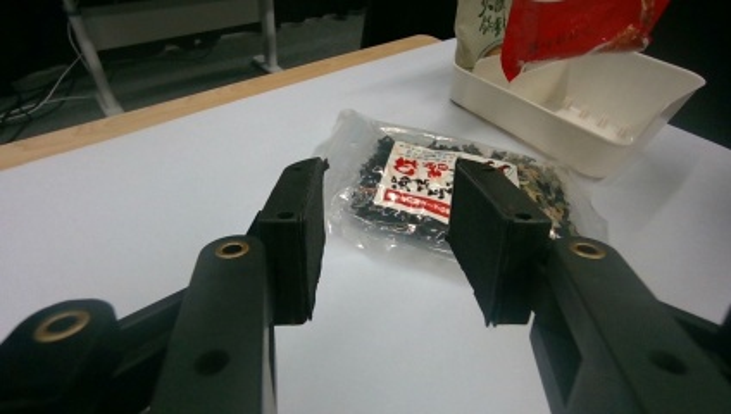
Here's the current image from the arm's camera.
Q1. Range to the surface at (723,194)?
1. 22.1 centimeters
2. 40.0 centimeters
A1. 2

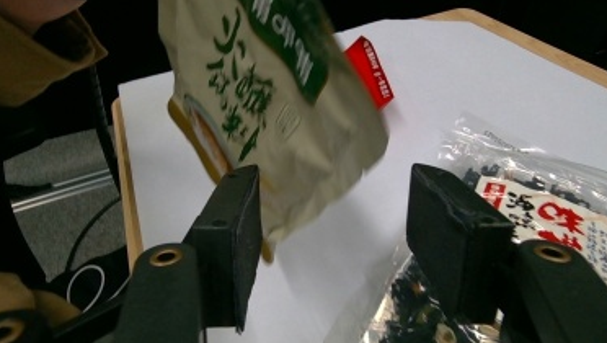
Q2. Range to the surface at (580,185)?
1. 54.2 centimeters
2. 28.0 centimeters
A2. 2

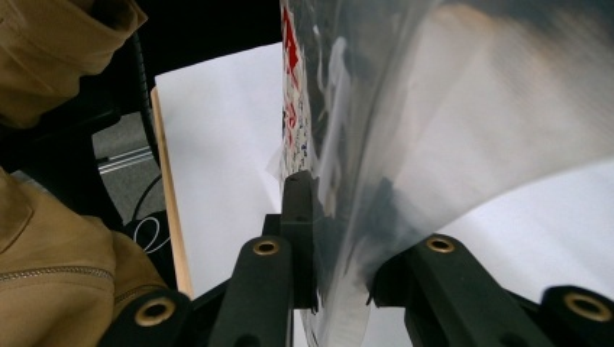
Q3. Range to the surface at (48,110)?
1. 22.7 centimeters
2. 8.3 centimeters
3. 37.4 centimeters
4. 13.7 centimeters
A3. 3

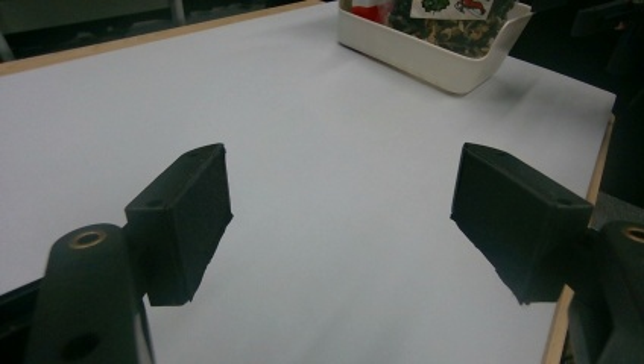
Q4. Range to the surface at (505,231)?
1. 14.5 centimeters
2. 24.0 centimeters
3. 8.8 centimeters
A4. 3

